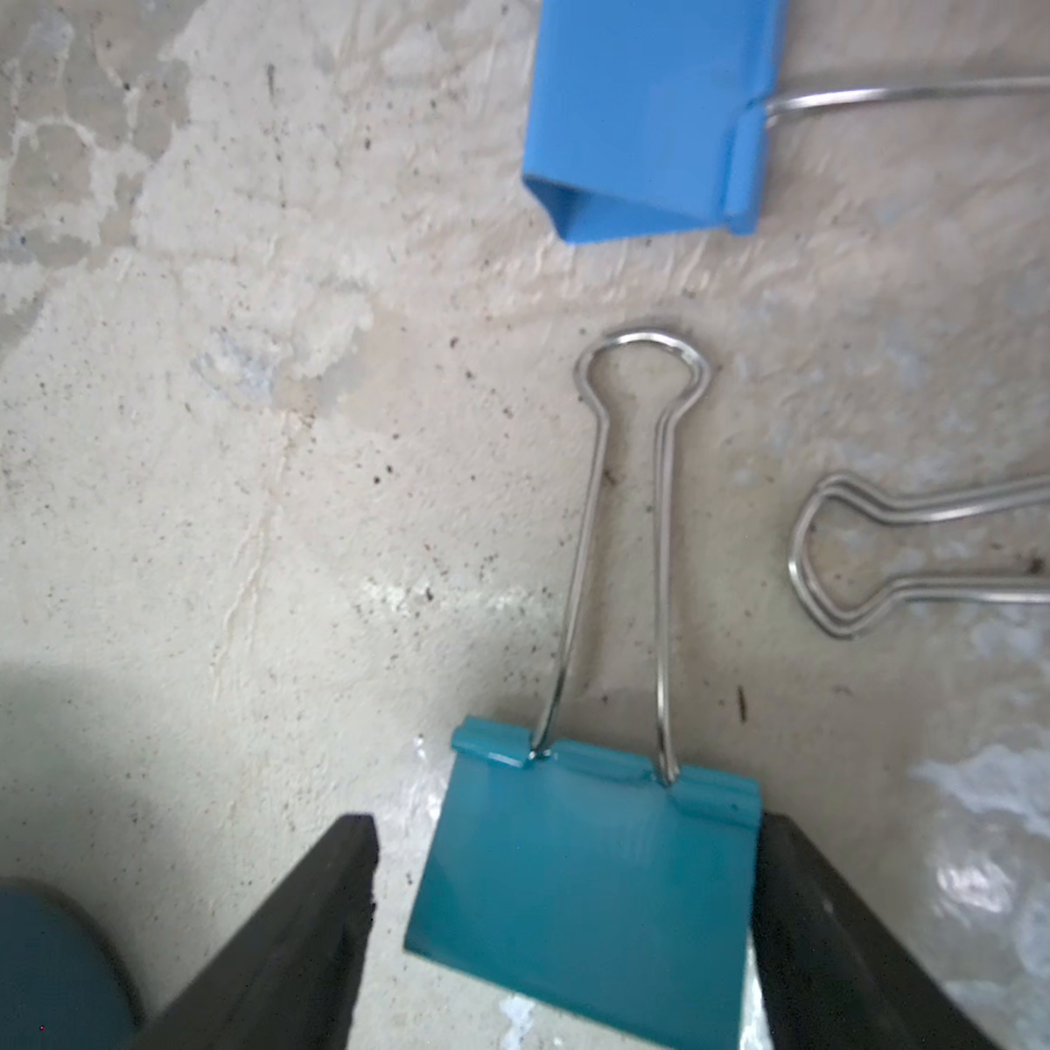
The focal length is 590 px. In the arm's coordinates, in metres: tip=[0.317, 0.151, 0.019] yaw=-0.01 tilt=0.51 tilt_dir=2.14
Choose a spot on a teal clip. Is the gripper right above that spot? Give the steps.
Teal clip: at (586, 890)
Where the gripper would land: (566, 855)
Error right in the image ≈ 0.005 m
Error up in the image ≈ 0.000 m
Image right, in the arm's axes = (cos(yaw), sin(yaw)) = (cos(-0.01), sin(-0.01)) = (1.000, -0.010)
Image up, in the arm's axes = (-sin(yaw), cos(yaw)) = (0.010, 1.000)
Move = error right * image right + error up * image up = 0.005 * (1.000, -0.010) + 0.000 * (0.010, 1.000) = (0.005, 0.000) m
Goal = tip + move = (0.317, 0.151) + (0.005, 0.000) = (0.322, 0.151) m
Length of the move = sqrt(0.005^2 + 0.000^2) = 0.005 m
Lined up (within 0.02 m)? 0.005 < 0.02, so yes
